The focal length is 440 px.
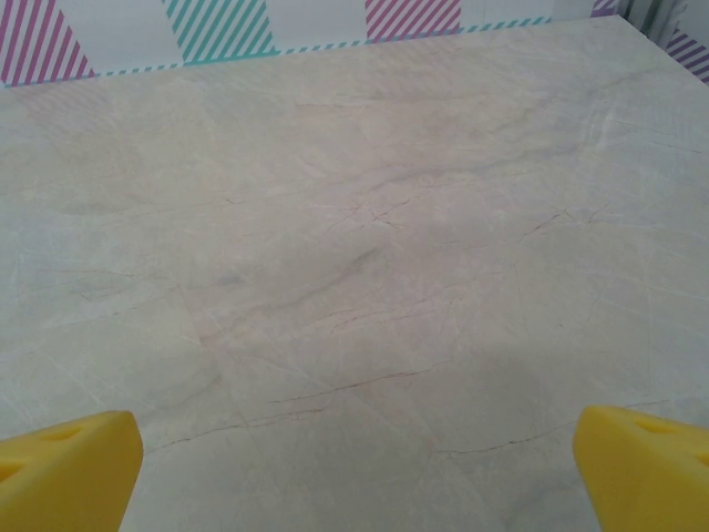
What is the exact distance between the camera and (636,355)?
0.571ft

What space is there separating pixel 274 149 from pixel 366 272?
12.5cm

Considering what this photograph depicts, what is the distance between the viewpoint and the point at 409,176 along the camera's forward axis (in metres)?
0.26

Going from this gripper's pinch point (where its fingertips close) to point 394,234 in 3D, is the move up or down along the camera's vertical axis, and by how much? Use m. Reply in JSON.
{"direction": "up", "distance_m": 0.052}

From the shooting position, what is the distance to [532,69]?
331 millimetres

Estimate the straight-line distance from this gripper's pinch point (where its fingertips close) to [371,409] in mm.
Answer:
79

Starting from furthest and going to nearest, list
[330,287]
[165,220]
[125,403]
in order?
[165,220]
[330,287]
[125,403]

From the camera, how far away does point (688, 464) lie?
65 mm

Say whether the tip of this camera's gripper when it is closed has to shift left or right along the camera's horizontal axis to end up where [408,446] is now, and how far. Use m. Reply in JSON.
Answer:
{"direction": "right", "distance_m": 0.020}

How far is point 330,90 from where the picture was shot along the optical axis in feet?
1.10

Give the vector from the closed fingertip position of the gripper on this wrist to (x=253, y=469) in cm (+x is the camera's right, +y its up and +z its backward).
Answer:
(-3.7, -3.9, -6.5)

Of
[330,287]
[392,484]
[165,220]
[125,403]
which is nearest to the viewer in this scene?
[392,484]

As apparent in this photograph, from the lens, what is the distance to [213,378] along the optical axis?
183 mm

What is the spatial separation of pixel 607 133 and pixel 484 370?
0.626 ft

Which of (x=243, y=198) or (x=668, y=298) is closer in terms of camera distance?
(x=668, y=298)

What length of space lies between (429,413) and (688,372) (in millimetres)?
102

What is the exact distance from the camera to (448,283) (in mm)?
205

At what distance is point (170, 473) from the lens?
0.523ft

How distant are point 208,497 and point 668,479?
5.51 inches

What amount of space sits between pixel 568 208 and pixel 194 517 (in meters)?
0.22

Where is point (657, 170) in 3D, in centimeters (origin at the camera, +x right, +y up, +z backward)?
(17.5, 5.5, -24.4)

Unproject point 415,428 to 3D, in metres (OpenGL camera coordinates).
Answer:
(0.025, -0.060, -0.163)

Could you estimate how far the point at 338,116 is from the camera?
1.012 feet

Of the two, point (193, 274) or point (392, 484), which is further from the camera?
point (193, 274)

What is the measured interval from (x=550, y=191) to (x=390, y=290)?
4.43 inches

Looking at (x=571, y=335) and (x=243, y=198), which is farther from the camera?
(x=243, y=198)

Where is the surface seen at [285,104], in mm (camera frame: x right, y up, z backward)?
(-48, 122, -325)
